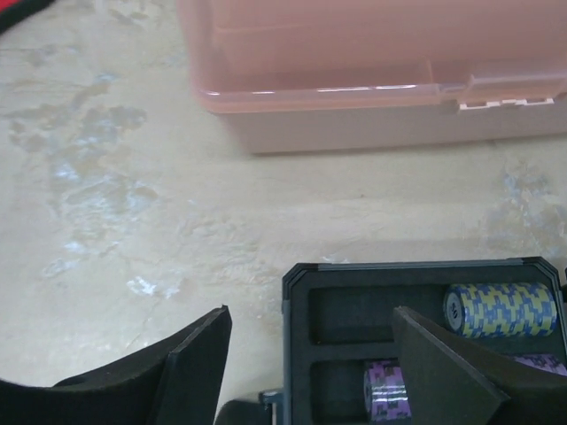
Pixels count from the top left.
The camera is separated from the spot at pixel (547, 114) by 0.293 metres.
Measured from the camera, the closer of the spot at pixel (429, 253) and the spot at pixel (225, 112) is the spot at pixel (225, 112).
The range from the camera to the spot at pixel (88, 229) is 0.356 metres.
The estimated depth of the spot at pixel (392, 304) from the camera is 0.295 metres.
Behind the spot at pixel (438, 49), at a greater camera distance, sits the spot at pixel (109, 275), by 0.125 metres.
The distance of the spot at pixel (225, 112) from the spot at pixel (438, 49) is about 0.137 metres.
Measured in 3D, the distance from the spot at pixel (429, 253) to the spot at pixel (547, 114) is 0.149 metres.
